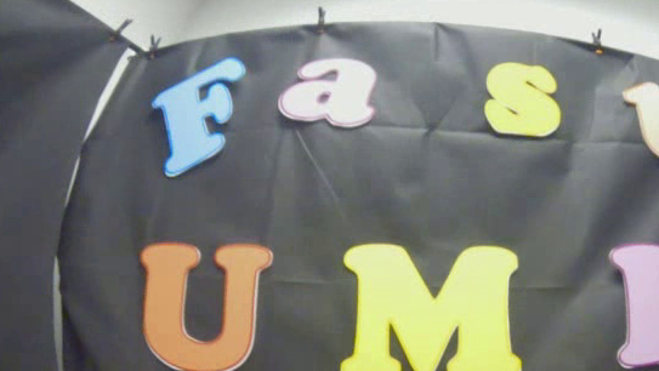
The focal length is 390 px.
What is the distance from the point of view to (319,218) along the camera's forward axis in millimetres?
836

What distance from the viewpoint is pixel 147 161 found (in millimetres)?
983

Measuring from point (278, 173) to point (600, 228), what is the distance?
742mm

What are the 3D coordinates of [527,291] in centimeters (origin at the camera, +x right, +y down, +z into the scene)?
(39.4, 23.7, 68.4)

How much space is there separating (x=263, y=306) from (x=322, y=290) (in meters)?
0.13

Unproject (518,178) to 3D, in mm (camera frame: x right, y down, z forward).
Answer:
(416, -30, 807)

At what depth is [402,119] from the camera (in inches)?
36.34

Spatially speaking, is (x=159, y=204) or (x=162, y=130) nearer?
(x=159, y=204)

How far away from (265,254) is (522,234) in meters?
0.55

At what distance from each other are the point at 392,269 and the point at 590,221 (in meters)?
0.46

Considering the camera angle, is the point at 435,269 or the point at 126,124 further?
the point at 126,124

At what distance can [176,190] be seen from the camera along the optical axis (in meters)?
0.92

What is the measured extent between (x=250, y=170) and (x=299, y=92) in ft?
0.87

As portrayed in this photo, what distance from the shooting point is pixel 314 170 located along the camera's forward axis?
0.89 m

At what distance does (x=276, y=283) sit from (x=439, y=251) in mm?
346

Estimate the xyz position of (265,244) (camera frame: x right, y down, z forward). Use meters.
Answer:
(-0.140, 0.136, 0.823)

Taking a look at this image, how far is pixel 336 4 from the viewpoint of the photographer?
48.53 inches

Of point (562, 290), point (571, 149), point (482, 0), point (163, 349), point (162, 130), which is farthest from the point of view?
point (482, 0)

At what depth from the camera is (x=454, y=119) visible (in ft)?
2.98

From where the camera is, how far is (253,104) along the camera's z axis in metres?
1.01

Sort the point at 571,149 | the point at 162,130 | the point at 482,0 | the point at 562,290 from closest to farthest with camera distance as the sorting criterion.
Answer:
the point at 562,290
the point at 571,149
the point at 162,130
the point at 482,0

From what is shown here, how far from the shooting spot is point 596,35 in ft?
3.23

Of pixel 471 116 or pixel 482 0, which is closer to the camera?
pixel 471 116
